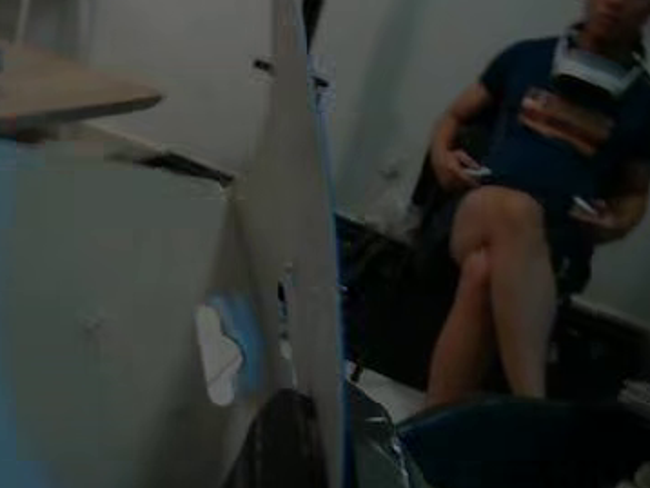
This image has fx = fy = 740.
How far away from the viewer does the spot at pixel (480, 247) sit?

Estimated at 1311 millimeters.

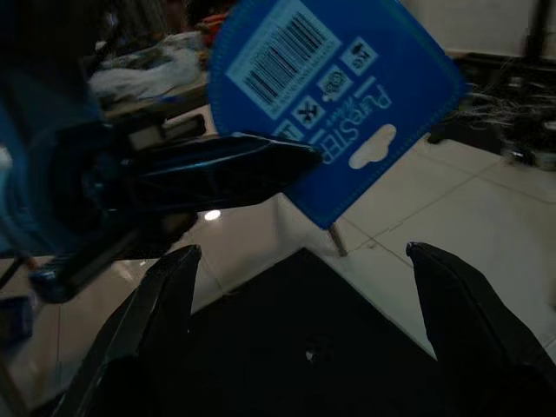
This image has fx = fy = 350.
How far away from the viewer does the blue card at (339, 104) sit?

Estimated at 133 millimeters.

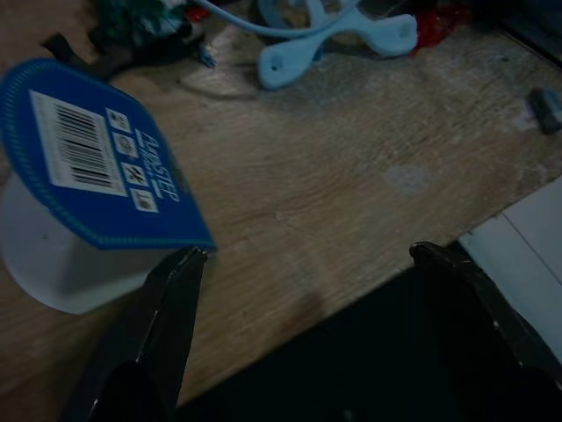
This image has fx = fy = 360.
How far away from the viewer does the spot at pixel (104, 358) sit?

Estimated at 63 millimeters.

